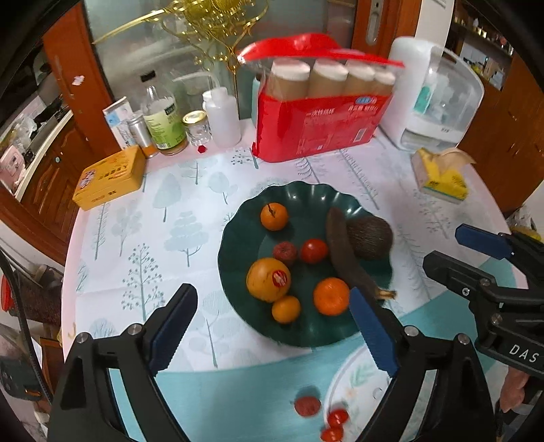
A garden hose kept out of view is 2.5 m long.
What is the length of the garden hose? 2.5 m
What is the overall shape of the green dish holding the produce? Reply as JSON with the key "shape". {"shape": "round"}
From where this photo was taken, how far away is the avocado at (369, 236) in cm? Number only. 24.6
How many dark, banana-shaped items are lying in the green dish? just one
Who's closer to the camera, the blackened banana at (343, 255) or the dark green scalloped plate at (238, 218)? blackened banana
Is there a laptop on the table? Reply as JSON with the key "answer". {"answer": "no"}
